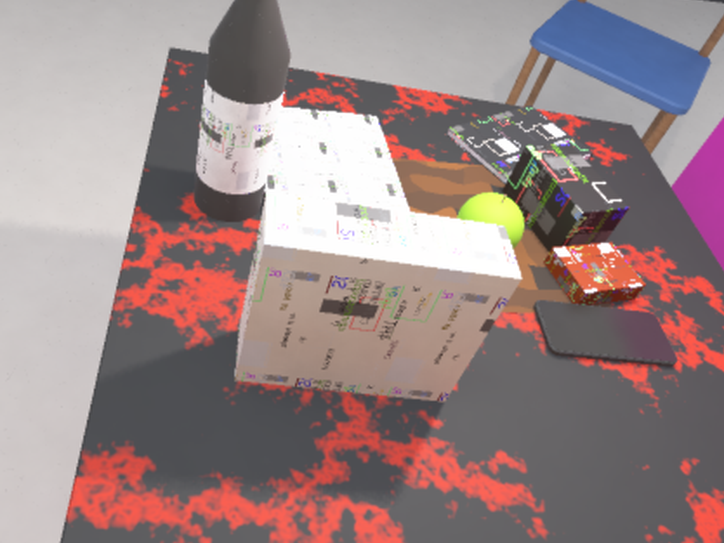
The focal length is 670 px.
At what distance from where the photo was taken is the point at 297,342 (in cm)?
55.2

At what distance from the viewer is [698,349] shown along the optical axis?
774 millimetres

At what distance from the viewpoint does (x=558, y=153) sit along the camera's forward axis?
846mm

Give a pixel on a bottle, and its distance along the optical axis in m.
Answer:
[243,84], 0.603 m

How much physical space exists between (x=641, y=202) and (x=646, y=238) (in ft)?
0.265

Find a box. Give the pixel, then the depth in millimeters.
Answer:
(594, 273), 778 millimeters

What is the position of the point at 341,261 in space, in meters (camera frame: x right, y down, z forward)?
(-0.015, -0.008, 0.486)

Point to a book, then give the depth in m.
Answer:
(509, 137), 0.971 m

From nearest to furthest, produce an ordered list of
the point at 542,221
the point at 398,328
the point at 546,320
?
the point at 398,328
the point at 546,320
the point at 542,221

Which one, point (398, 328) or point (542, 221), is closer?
point (398, 328)

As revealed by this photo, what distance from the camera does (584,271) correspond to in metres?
0.775

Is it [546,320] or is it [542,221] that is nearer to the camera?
[546,320]

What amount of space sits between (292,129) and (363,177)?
117mm

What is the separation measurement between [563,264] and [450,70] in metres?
1.946

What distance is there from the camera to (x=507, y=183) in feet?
2.879

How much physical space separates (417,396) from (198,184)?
31.6 centimetres

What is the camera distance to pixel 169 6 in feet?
7.835

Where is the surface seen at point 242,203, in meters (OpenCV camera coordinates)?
(-0.127, -0.072, 0.708)

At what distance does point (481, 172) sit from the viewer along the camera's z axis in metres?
0.909

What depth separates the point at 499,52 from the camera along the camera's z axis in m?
2.778
